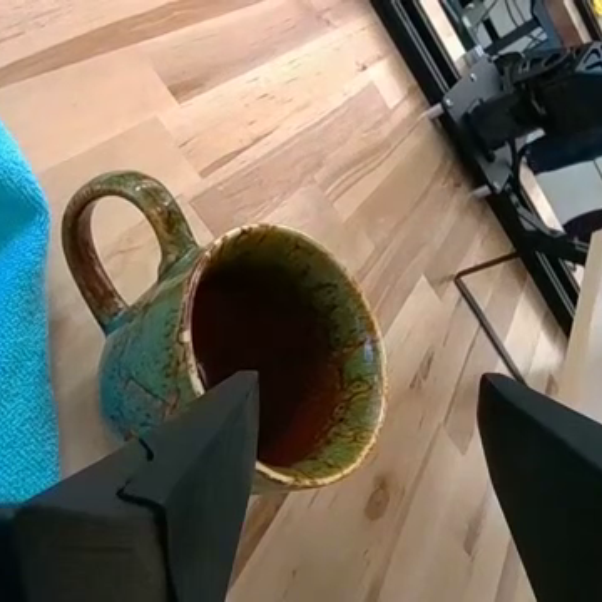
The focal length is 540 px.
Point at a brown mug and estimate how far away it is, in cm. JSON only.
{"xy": [234, 353], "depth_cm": 27.2}
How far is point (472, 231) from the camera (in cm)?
60.3
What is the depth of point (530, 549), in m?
0.085
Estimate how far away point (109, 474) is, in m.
0.066
